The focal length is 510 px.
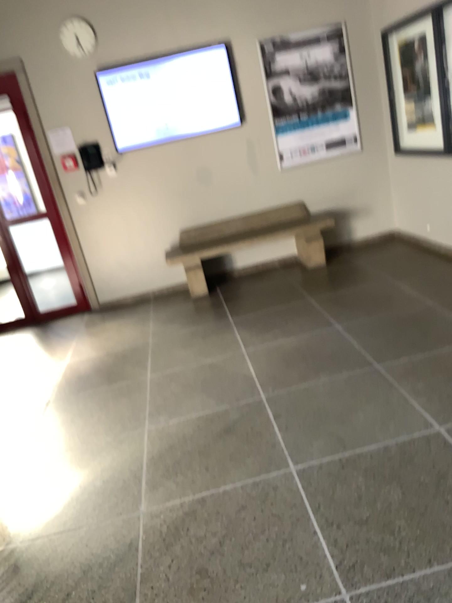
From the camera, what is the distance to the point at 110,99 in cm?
473

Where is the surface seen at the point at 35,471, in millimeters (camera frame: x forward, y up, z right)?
(2672, -903, -1010)

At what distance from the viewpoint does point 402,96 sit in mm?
4543

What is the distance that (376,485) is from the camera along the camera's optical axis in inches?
79.9

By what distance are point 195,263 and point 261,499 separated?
3.09m

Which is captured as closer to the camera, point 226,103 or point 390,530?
point 390,530

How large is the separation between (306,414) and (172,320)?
2118 millimetres

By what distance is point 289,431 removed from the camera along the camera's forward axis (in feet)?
8.20

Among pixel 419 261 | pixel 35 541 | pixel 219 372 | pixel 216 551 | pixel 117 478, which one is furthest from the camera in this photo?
pixel 419 261

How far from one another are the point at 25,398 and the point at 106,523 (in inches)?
65.7

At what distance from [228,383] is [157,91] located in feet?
10.0

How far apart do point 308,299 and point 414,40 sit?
232 centimetres

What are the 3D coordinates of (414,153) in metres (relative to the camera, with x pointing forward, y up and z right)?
(4.57, 1.32, 1.69)

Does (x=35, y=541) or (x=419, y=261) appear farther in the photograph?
(x=419, y=261)

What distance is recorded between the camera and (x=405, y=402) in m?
2.52

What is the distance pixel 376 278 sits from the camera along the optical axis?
14.1ft

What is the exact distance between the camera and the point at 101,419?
3.04 m

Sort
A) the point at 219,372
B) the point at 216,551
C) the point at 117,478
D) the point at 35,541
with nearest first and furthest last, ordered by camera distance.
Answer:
the point at 216,551, the point at 35,541, the point at 117,478, the point at 219,372

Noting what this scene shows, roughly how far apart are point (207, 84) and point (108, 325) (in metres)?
2.48

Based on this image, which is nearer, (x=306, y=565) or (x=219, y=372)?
(x=306, y=565)

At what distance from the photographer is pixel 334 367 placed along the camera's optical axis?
3000 millimetres

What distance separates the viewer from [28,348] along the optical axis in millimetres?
4629

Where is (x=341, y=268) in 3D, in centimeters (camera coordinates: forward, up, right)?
(478, 29, 108)
